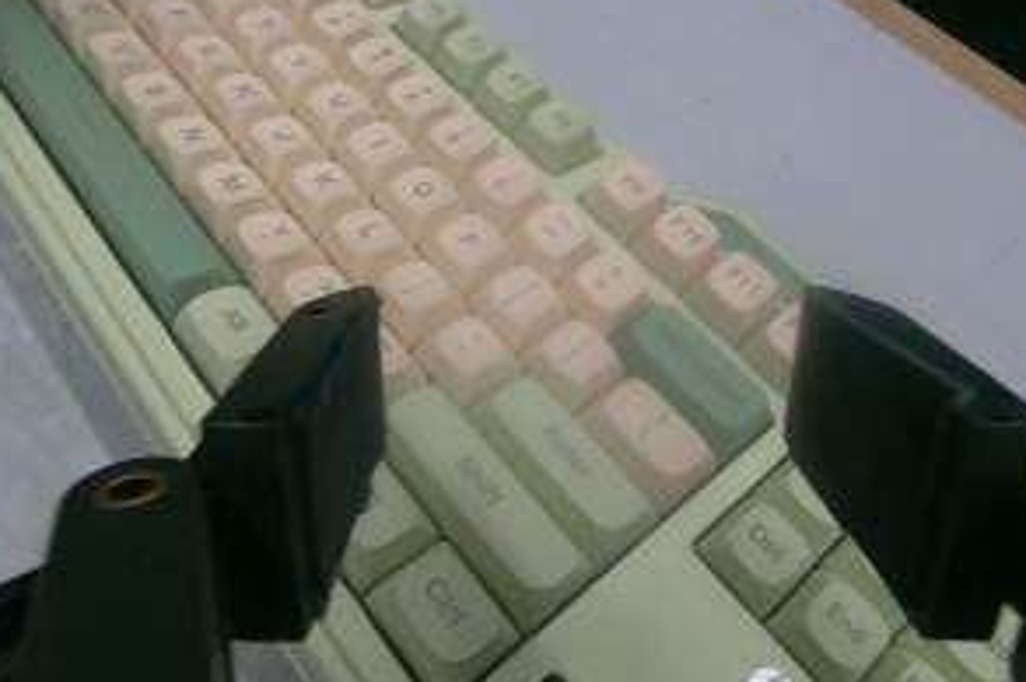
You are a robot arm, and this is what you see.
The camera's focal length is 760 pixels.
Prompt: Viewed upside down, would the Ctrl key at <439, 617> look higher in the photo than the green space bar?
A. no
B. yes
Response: B

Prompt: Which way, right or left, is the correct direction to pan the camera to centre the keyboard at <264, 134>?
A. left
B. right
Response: A

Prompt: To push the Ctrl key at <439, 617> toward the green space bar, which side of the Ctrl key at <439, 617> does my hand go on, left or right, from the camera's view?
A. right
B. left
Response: A

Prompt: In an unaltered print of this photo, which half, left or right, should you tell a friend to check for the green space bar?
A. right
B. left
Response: B

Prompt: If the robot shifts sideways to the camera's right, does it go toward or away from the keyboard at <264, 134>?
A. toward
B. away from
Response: B

